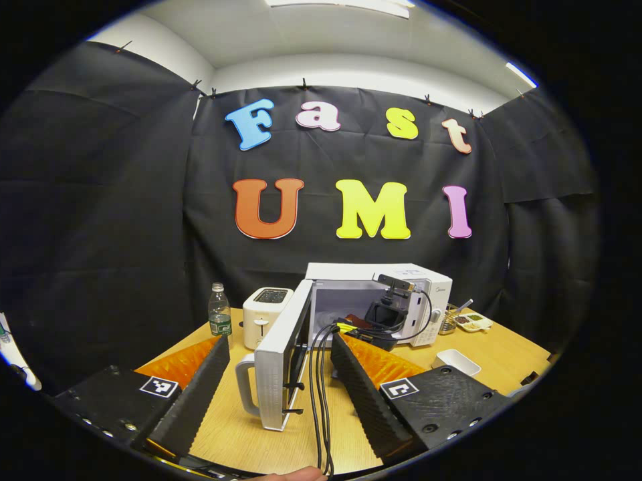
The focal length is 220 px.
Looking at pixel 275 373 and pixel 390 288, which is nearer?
pixel 275 373

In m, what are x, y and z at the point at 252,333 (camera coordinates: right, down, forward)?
(-0.169, 0.275, 0.483)

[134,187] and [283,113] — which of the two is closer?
[134,187]

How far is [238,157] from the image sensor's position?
87.2 centimetres

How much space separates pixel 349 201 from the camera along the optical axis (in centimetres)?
91.9

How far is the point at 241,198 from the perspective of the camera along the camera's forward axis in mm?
863

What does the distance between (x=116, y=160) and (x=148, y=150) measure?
0.160 m

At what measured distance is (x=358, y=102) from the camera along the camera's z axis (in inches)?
36.07

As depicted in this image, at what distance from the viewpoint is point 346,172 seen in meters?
0.921

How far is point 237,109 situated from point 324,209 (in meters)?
0.771

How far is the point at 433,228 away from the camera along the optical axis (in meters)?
0.905

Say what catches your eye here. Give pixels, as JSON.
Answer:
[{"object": "microwave", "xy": [377, 294]}]

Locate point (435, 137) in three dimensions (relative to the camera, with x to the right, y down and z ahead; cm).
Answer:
(64.3, -62.2, 91.1)

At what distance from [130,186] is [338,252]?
35.43 inches

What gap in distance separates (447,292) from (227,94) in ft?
4.645

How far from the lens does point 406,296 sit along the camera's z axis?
1.424ft

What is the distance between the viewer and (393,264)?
30.00 inches

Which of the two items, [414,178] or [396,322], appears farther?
[414,178]
